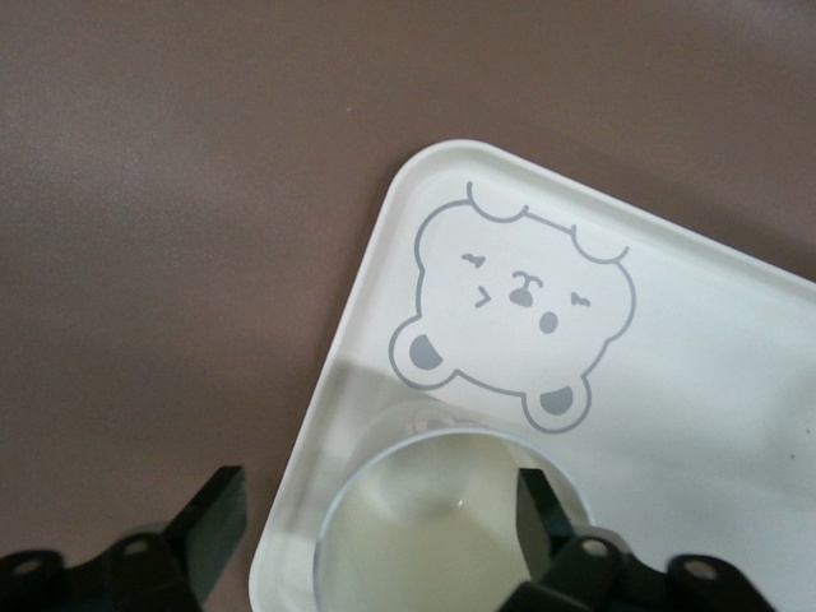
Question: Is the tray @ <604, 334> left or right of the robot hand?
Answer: Right, no doubt.

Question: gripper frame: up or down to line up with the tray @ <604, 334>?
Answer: Shift up.

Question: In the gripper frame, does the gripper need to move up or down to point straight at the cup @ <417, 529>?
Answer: Go down.

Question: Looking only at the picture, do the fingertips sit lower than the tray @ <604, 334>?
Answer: Yes.

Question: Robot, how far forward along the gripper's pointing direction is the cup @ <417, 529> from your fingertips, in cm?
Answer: The cup @ <417, 529>: 3.1 cm.

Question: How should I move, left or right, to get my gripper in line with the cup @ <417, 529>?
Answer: Hmm, right.

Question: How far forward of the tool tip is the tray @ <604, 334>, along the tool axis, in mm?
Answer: 59 mm in the pointing direction.

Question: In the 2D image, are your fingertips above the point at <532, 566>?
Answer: Yes.

